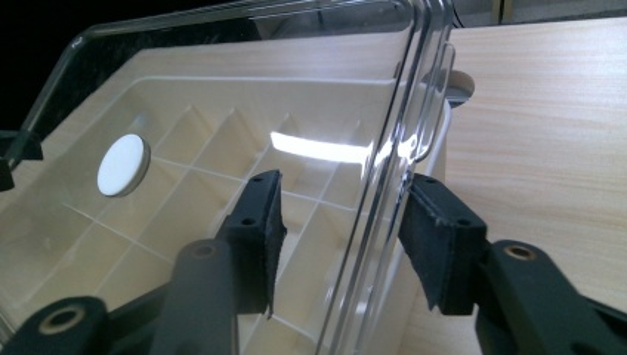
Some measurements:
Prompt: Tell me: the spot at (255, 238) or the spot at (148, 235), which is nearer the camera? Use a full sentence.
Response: Comparing how far the spot at (255, 238) and the spot at (148, 235) are from the camera, the nearer is the spot at (255, 238).

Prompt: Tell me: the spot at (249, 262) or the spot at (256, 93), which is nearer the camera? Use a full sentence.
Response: Comparing how far the spot at (249, 262) and the spot at (256, 93) are from the camera, the nearer is the spot at (249, 262).

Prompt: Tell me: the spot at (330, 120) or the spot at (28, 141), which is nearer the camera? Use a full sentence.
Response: Comparing how far the spot at (330, 120) and the spot at (28, 141) are from the camera, the nearer is the spot at (330, 120).

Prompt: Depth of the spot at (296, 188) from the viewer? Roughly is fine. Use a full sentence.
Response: The spot at (296, 188) appears at a camera distance of 25 cm.

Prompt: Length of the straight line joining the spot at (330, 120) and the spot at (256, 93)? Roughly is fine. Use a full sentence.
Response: The spot at (330, 120) and the spot at (256, 93) sit about 6 cm from each other.

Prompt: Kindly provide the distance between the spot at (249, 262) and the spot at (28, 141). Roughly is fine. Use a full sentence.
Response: The direct distance between the spot at (249, 262) and the spot at (28, 141) works out to 28 cm.

